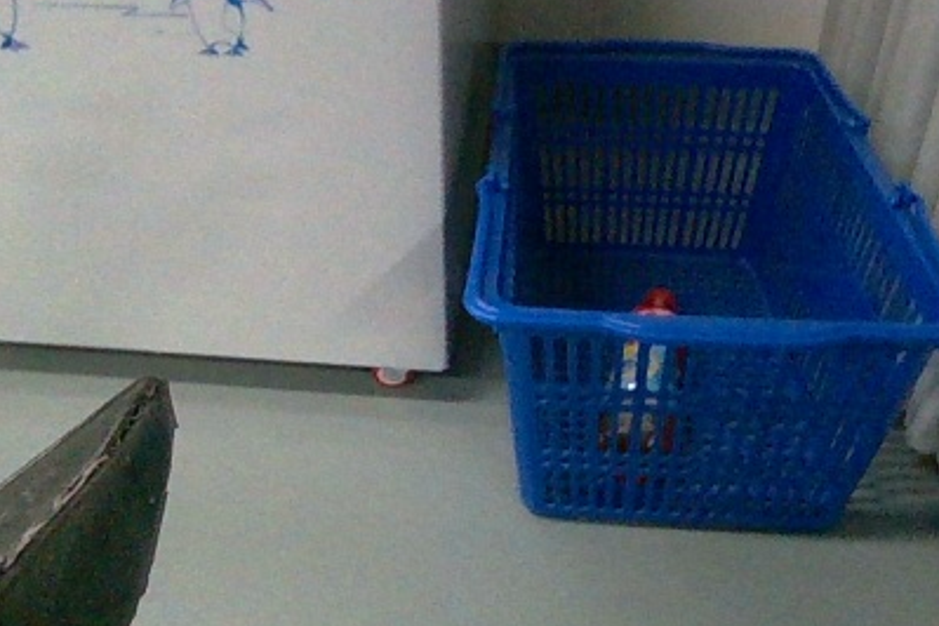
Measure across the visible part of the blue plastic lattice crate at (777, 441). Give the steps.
Actual size ≈ 45.5 cm
Opposite edges: (710, 527), (739, 50)
Size in pixels = √((739 − 710)² + (527 − 50)²) = 478 px
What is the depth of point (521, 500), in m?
0.791
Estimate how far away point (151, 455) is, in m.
0.094
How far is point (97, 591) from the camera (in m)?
0.085
